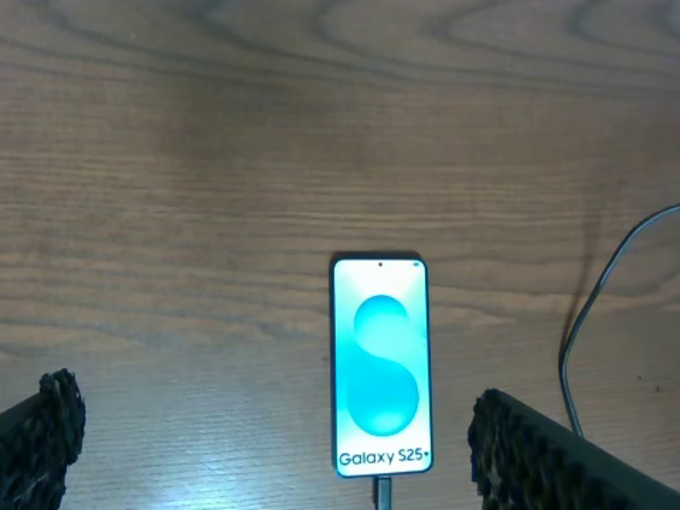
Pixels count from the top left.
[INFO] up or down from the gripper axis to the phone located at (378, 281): down
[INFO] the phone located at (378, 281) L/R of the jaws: right
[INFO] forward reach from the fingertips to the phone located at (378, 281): 23 cm
